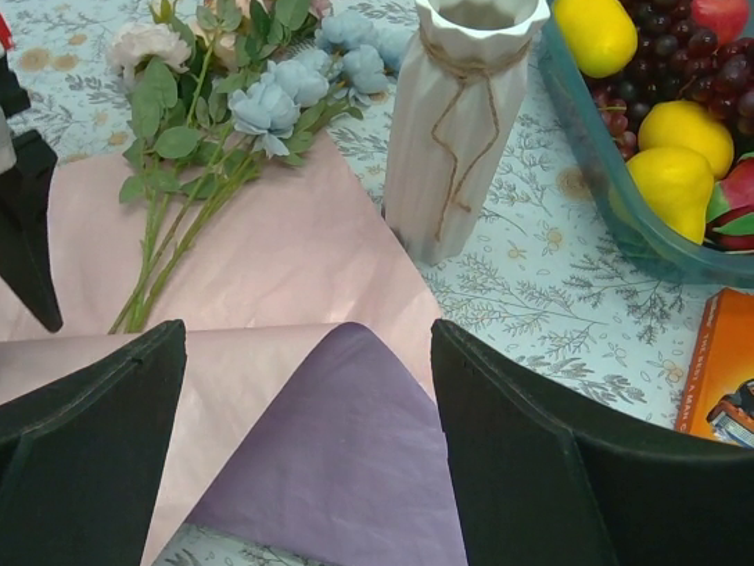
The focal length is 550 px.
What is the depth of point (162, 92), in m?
0.521
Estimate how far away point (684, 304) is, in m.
0.450
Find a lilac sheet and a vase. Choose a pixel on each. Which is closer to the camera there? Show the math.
Lilac sheet: pixel (336, 479), depth: about 35.9 cm
Vase: pixel (481, 3), depth: about 31.6 cm
Depths: 31.6 < 35.9
Answer: vase
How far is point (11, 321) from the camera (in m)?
0.472
